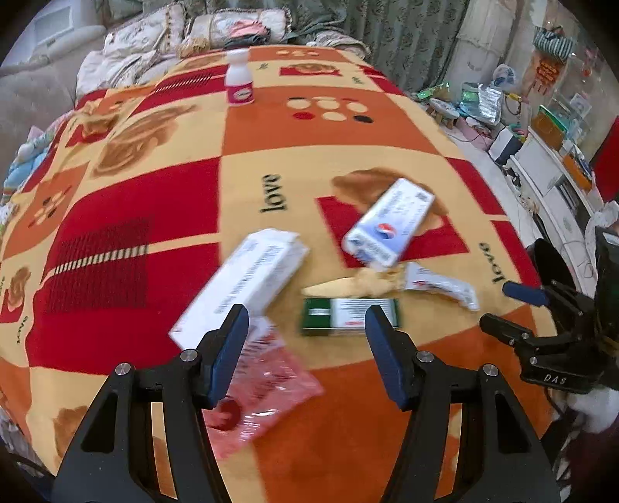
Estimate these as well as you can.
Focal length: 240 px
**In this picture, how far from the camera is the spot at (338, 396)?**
Close to 152mm.

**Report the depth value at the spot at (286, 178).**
Around 257mm.

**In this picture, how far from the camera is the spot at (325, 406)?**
Depth: 148mm.

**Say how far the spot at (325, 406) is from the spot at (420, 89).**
Roughly 2623mm.

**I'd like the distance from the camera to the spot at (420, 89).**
The spot at (420, 89) sits about 1758mm away.

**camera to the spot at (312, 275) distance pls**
Around 201mm.

